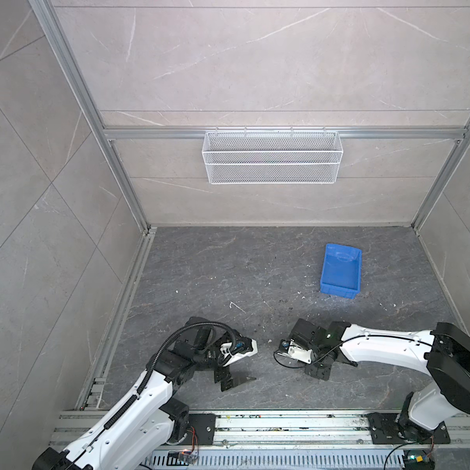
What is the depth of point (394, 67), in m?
0.81
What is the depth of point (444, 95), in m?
0.87
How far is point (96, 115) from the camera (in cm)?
88.3
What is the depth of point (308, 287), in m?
1.04
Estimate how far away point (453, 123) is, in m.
0.94
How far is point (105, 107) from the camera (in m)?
0.89
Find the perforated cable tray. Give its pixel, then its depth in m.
(445, 459), 0.710 m
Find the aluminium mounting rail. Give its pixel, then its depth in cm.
(272, 430), 76.1 cm
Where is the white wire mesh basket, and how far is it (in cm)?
(226, 162), 95.9 cm
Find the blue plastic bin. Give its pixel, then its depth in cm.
(340, 271), 108.6 cm
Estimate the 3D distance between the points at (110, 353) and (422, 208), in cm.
128.4
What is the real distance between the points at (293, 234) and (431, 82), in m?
0.68
